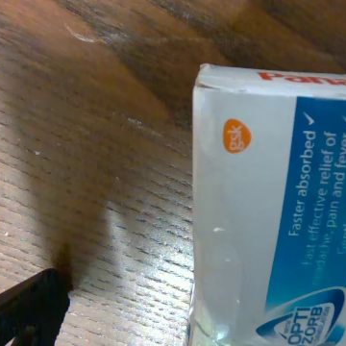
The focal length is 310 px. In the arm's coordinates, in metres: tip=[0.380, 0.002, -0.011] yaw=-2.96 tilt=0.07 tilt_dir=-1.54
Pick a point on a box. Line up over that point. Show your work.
Box: at (330, 192)
Where the gripper would land: (205, 278)
Gap right in the image ≈ 0.019 m
Gap up in the image ≈ 0.045 m
Image right, in the arm's axes = (cos(yaw), sin(yaw)) = (cos(-2.96), sin(-2.96)) = (-0.984, -0.181)
Image up, in the arm's axes = (-sin(yaw), cos(yaw)) = (0.181, -0.984)
Move = gap right × image right + gap up × image up = 0.019 × (-0.984, -0.181) + 0.045 × (0.181, -0.984) = (-0.011, -0.048) m
Target = tip + move = (0.380, 0.002) + (-0.011, -0.048) = (0.369, -0.046) m
Length of the move = √((-0.011)² + (-0.048)²) = 0.049 m
Lined up before the move (within 0.02 m)? 0.049 ≥ 0.02, so no
